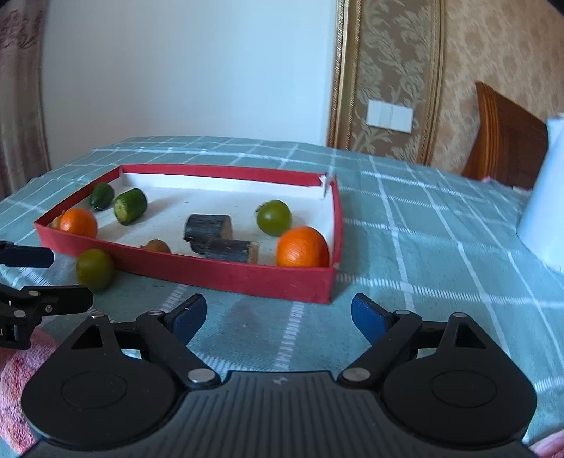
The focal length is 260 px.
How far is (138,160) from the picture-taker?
19.19 inches

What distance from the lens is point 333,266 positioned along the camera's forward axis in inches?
6.88

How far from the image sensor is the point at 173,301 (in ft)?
0.594

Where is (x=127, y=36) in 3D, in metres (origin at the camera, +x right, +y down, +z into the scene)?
(-0.565, -0.739, 0.642)

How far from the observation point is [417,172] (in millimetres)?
520

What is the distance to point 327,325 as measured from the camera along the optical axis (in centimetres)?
17.2

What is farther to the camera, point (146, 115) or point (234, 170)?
point (146, 115)

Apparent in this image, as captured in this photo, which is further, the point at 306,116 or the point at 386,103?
the point at 306,116

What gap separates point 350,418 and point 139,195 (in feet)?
0.967

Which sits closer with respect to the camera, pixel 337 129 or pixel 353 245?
pixel 353 245

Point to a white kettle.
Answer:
(543,211)

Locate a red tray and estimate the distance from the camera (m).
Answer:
(225, 273), 0.179 m

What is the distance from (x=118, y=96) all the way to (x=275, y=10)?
2.141 feet

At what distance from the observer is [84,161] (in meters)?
0.503

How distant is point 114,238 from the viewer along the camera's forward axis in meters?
0.239

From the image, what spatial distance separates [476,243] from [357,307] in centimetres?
27.0

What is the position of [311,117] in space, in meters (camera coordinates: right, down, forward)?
(0.110, -0.417, 0.862)

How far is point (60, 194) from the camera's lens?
0.336m

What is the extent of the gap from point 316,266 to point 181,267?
0.317ft
